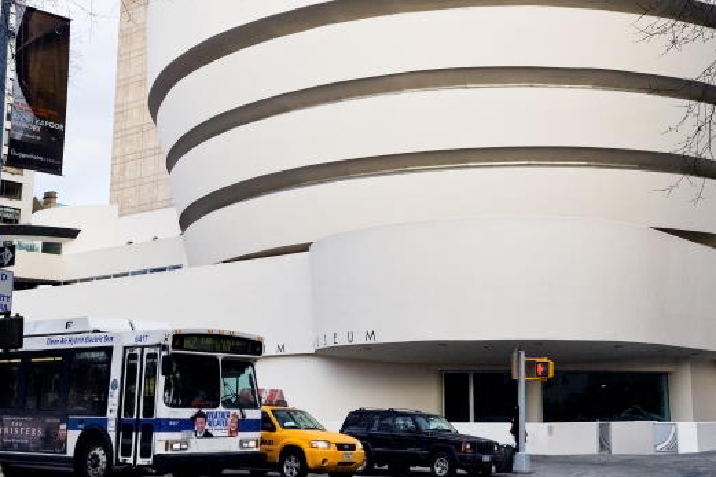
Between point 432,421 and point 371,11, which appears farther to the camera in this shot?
point 371,11

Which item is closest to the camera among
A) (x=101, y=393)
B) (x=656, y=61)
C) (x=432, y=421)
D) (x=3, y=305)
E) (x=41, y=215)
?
(x=3, y=305)

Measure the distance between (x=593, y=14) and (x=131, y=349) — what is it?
84.3ft

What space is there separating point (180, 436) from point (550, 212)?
75.5ft

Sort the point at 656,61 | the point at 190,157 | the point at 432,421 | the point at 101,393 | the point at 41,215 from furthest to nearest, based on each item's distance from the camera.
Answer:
the point at 41,215 > the point at 190,157 > the point at 656,61 > the point at 432,421 > the point at 101,393

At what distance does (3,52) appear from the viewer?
44.5ft

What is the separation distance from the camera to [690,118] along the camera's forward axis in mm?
38117

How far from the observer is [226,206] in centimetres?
4688

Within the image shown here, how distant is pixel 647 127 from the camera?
38886 millimetres

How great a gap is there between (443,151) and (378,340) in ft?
26.6

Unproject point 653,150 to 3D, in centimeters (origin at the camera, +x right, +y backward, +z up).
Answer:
(1209, -3896, 360)

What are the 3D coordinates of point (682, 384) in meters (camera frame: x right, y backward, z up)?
(14.22, -41.95, -6.39)

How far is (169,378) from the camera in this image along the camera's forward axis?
770 inches

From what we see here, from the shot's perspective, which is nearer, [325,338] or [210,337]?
[210,337]

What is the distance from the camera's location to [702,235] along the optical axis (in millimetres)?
43693

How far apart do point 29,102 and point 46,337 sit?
8.85 m

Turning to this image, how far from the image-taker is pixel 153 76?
4902cm

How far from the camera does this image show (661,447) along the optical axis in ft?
109

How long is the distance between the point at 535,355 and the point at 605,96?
35.3 feet

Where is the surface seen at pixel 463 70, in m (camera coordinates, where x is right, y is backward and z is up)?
(4.28, -38.79, 6.79)

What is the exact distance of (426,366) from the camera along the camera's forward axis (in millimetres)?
42915

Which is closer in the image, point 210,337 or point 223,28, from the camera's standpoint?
point 210,337

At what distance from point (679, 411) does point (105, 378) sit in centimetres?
2930
